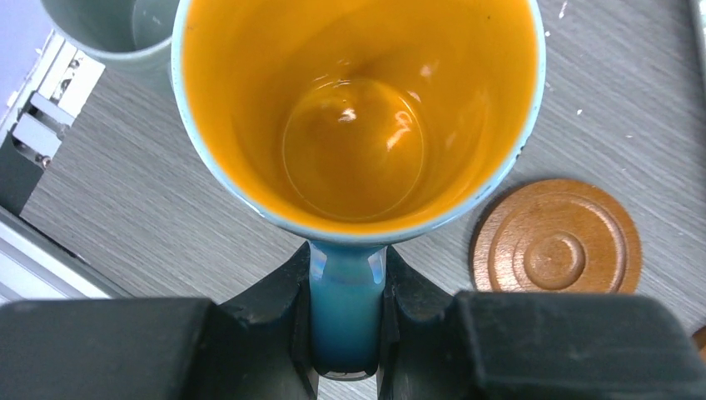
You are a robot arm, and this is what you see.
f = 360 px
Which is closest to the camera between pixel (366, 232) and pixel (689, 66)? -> Pixel (366, 232).
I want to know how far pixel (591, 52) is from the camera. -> ~23.4 centimeters.
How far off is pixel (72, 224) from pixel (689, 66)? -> ~44.1 centimeters.
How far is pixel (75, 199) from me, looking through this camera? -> ~26.3 centimeters.
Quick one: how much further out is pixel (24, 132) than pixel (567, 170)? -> ~3.8 centimeters.
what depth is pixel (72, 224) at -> ~26.4 centimeters.
